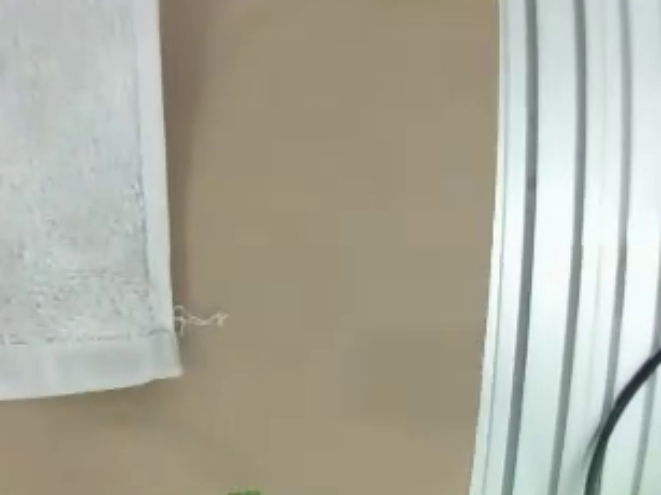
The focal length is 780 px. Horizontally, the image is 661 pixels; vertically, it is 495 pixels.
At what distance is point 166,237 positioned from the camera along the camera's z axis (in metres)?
0.24

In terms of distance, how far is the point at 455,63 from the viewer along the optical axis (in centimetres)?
25.0

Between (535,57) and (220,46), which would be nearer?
(220,46)

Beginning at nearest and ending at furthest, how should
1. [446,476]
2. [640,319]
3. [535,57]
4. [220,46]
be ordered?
[220,46] < [446,476] < [535,57] < [640,319]

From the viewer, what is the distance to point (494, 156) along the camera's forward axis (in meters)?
0.26

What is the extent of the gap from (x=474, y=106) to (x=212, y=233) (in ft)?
0.31

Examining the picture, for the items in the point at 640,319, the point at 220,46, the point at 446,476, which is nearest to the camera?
the point at 220,46

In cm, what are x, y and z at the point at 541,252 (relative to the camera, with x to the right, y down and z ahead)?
(11.4, 0.1, 41.1)

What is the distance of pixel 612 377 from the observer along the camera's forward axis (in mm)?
429

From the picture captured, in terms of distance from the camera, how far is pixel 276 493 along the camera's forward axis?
0.25 m

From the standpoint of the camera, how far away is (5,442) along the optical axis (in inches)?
9.14

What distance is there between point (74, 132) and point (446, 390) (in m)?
0.15

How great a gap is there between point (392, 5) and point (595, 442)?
0.981ft

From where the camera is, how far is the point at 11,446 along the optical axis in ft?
0.76

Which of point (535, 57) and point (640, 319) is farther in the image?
point (640, 319)

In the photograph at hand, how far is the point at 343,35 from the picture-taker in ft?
0.79

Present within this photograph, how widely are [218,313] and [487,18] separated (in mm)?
131

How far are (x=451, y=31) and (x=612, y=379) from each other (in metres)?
0.26

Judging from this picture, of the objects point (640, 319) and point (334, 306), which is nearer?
point (334, 306)

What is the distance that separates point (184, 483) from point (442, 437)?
90 millimetres

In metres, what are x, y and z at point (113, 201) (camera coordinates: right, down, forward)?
(-0.066, -0.015, 0.233)

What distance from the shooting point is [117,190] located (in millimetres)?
232

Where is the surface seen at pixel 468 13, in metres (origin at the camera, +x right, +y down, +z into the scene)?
(0.046, -0.077, 0.249)
